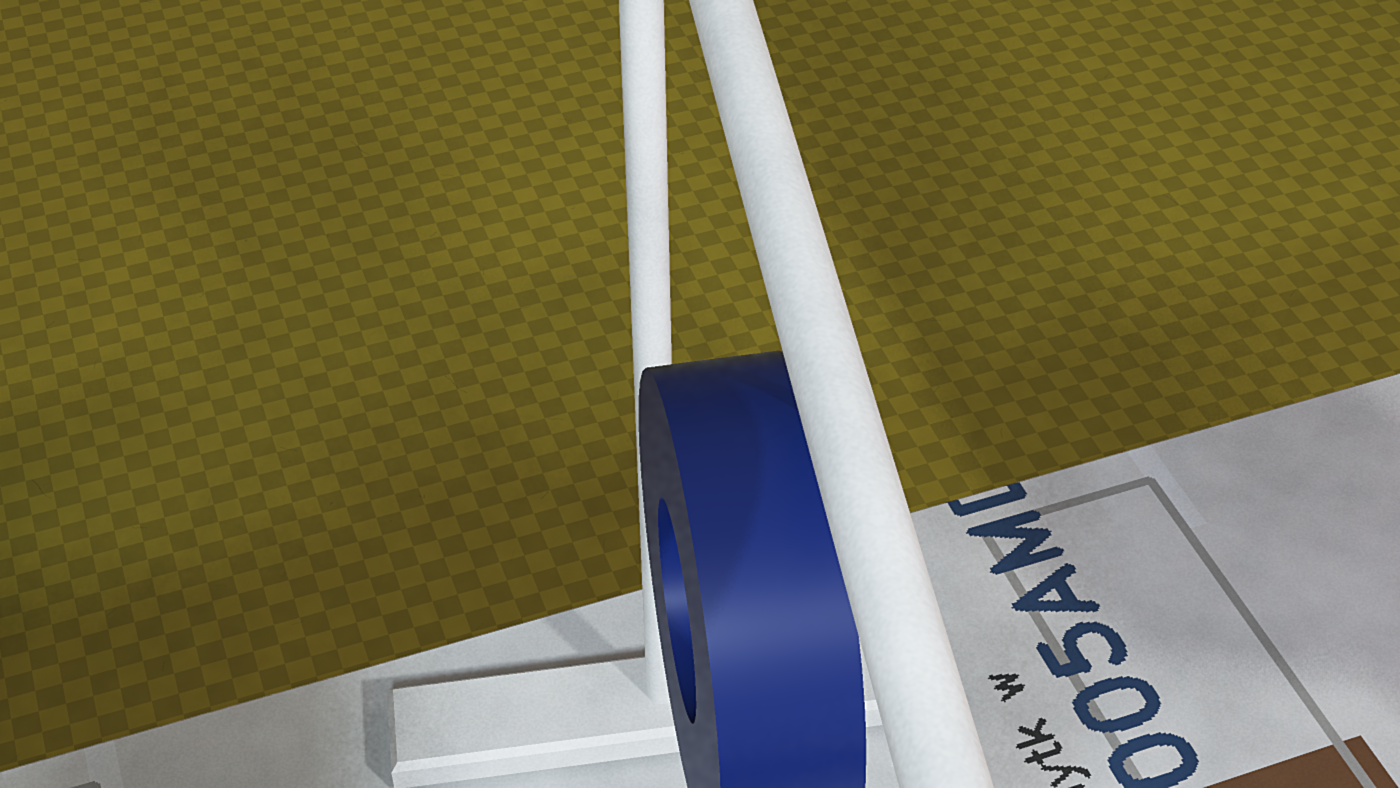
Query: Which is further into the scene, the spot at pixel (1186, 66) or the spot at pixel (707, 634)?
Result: the spot at pixel (1186, 66)
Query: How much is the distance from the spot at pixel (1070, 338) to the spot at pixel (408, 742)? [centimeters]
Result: 128.6 cm
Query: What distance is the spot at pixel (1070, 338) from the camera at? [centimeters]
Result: 180.0 cm
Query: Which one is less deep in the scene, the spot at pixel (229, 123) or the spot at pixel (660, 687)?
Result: the spot at pixel (660, 687)
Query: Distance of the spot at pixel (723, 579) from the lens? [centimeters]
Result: 25.5 cm
